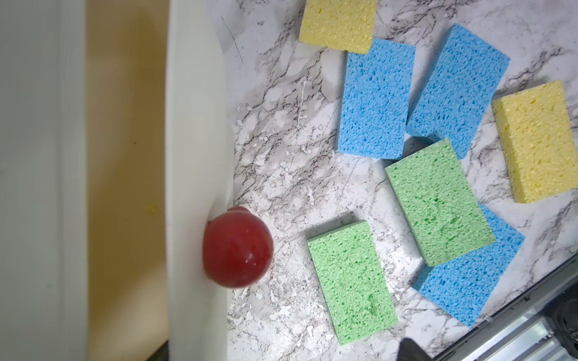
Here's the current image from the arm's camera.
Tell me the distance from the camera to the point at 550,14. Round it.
~13 inches
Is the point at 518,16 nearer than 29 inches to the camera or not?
yes
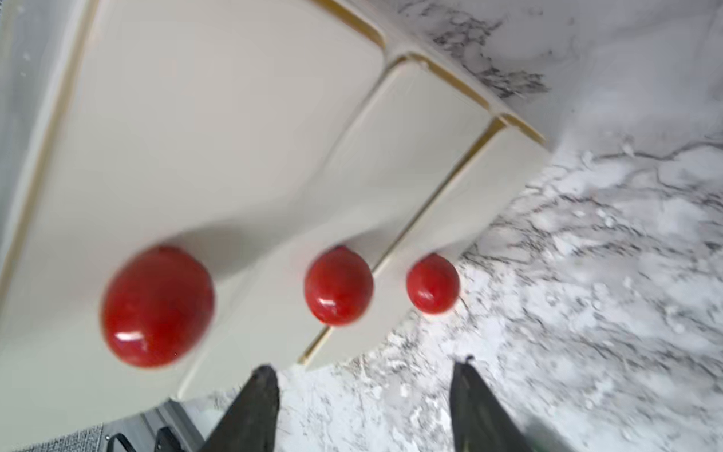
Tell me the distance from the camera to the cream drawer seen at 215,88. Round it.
~3 inches
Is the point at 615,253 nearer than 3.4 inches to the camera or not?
no
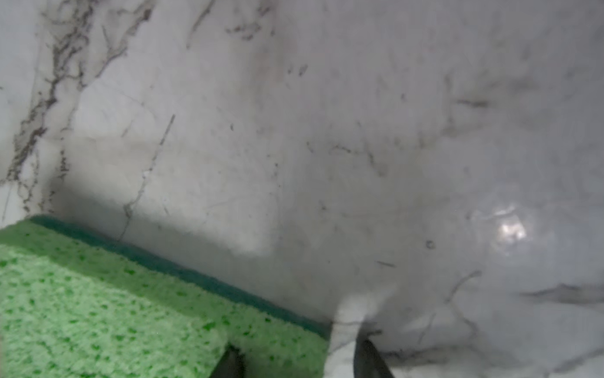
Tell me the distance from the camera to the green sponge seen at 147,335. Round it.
~4 inches
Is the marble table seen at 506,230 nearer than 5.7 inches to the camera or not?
yes
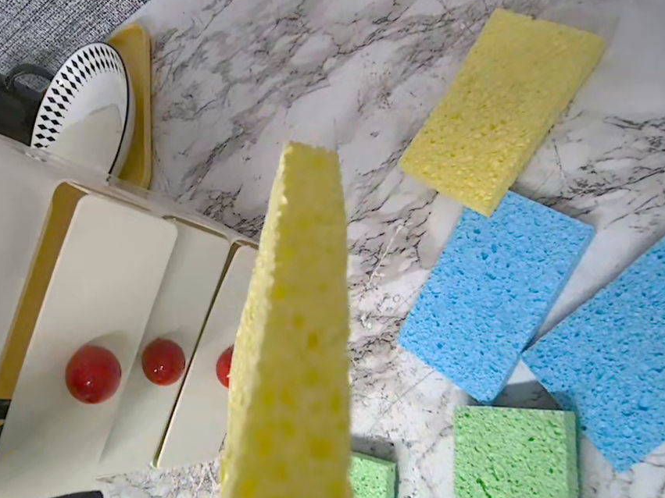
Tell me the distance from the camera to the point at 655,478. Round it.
~12 inches
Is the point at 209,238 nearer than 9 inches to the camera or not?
no
